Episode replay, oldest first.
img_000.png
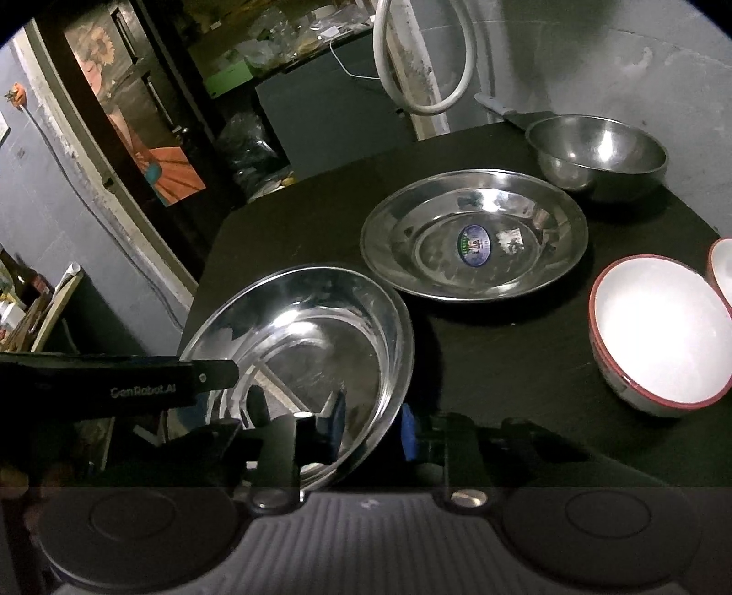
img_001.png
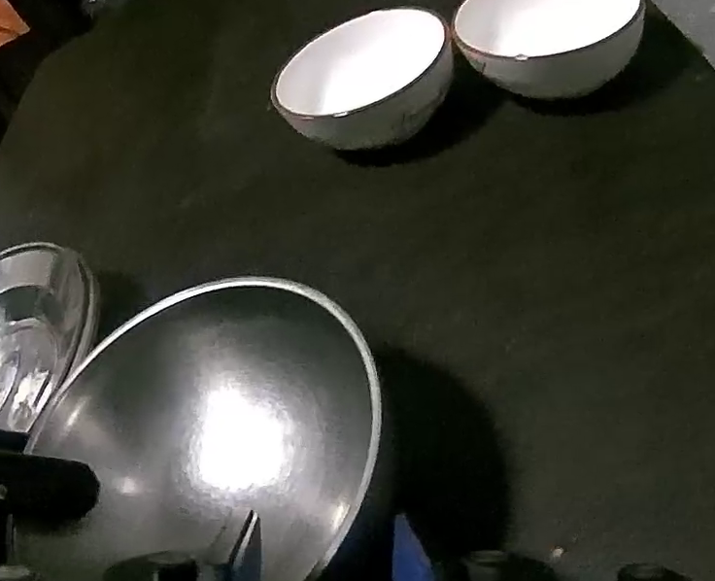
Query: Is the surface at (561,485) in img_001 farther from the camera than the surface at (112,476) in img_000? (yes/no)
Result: Yes
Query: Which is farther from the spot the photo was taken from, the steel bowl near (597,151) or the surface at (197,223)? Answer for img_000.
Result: The surface at (197,223)
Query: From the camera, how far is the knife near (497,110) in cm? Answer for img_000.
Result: 36.1 cm
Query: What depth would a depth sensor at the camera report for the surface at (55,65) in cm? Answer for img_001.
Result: 62.2 cm
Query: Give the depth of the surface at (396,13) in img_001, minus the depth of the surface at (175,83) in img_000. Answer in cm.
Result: -65.3 cm
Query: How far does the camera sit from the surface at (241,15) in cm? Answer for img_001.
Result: 49.9 cm
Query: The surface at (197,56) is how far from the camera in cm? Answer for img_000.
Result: 117.9 cm
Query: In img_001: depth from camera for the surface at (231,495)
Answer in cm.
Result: 19.0 cm
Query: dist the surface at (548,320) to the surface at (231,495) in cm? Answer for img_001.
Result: 11.2 cm
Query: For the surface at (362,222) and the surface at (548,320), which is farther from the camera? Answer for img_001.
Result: The surface at (362,222)
